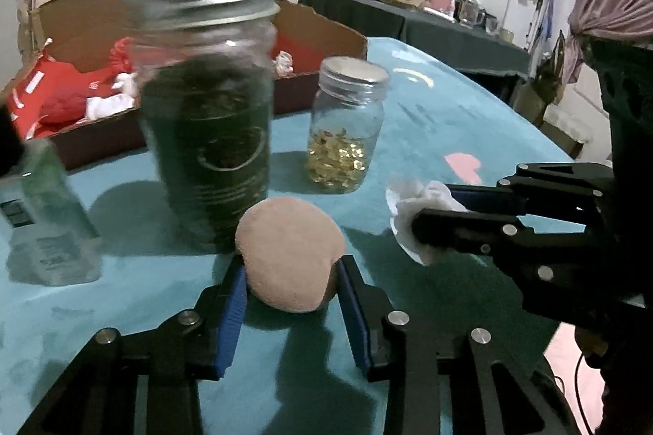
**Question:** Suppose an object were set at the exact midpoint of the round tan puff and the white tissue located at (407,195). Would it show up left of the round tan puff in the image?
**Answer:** No

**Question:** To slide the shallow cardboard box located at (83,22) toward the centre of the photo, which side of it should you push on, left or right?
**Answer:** Left

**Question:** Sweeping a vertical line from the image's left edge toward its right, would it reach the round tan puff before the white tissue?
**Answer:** Yes

